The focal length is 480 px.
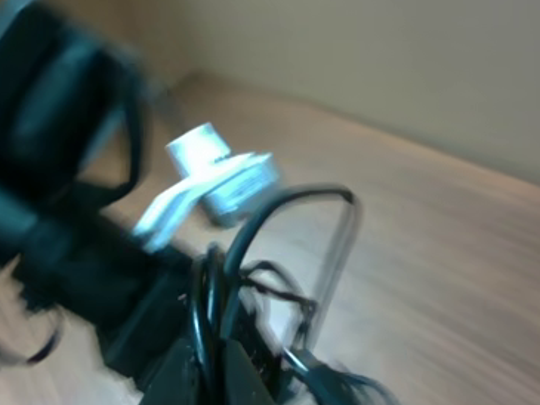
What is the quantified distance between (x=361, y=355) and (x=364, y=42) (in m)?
0.416

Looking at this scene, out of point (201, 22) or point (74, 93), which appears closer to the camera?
point (74, 93)

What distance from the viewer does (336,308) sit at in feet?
1.828

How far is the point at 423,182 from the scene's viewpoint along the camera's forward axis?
0.666 metres

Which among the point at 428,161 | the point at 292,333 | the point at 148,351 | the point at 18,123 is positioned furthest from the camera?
the point at 428,161

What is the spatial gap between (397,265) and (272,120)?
36.4 centimetres

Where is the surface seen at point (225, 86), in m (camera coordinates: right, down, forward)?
(-0.091, -0.233, 0.954)

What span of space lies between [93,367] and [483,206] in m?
0.510

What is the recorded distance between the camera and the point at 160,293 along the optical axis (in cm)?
21.7

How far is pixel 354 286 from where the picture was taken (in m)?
0.573

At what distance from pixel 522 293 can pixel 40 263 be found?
0.490 metres

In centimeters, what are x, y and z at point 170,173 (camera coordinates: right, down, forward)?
(-16.7, -4.8, 79.1)

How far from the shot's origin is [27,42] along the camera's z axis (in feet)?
0.596

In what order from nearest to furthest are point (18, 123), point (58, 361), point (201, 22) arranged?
1. point (18, 123)
2. point (58, 361)
3. point (201, 22)

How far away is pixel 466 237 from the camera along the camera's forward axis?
59.2 centimetres

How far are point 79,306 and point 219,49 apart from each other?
79.8cm

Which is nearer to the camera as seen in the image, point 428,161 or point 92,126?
point 92,126

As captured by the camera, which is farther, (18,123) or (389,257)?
(389,257)

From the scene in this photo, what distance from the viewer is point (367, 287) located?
0.569 metres

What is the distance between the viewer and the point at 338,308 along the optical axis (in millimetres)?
557

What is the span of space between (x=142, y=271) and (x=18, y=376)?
45.8 centimetres

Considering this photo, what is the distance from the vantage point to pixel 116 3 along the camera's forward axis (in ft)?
2.773

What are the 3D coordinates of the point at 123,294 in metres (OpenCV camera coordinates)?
(-0.070, 0.044, 0.222)
